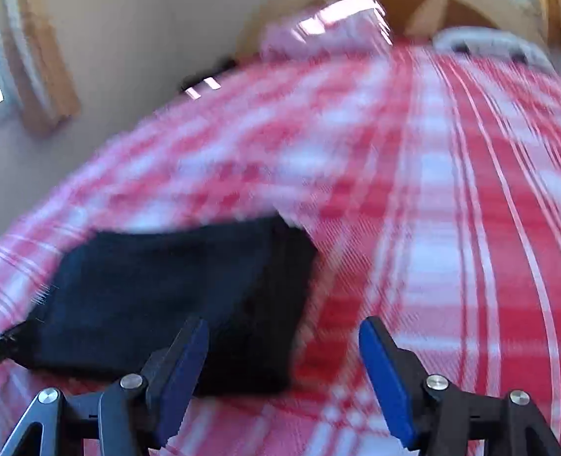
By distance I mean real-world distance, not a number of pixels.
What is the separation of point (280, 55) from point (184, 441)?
130.9cm

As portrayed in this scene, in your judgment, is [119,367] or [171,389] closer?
[171,389]

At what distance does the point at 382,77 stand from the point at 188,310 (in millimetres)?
774

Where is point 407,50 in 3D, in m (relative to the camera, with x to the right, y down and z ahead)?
(0.552, -0.787, 1.081)

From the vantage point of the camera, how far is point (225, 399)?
164 millimetres

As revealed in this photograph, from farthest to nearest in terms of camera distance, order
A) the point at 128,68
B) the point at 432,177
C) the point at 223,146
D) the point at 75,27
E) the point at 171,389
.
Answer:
the point at 128,68
the point at 75,27
the point at 223,146
the point at 432,177
the point at 171,389

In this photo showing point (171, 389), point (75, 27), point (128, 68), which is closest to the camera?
point (171, 389)

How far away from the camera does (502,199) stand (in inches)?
9.78

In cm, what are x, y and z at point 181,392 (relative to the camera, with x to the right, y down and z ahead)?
(-2.9, 4.8, 7.6)

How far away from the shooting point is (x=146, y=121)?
0.819 metres

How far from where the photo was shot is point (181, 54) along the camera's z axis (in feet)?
5.883

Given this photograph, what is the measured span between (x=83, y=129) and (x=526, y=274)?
1739 mm

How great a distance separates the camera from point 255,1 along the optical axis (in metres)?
1.425

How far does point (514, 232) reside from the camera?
20.4cm

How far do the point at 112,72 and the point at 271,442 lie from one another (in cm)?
186.1

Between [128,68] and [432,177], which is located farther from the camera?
[128,68]

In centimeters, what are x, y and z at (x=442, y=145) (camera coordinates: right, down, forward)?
(21.8, -11.3, 35.8)

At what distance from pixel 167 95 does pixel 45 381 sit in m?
1.942

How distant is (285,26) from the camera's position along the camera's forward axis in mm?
1131

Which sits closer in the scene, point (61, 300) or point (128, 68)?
point (61, 300)

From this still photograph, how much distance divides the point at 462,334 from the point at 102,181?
1.947ft

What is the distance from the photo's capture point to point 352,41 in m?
0.976

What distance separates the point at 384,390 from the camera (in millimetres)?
79
